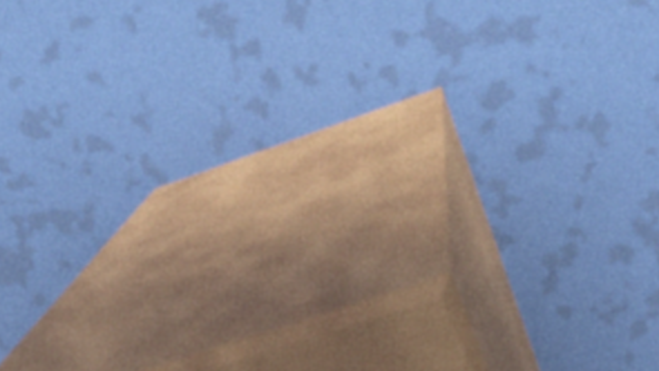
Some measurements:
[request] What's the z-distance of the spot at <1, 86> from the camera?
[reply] about 3.3 inches
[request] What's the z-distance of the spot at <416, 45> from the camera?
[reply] about 3.1 inches
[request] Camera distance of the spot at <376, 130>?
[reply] about 2.9 inches
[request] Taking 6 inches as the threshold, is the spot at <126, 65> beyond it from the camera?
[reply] no
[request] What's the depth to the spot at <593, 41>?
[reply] about 3.0 inches
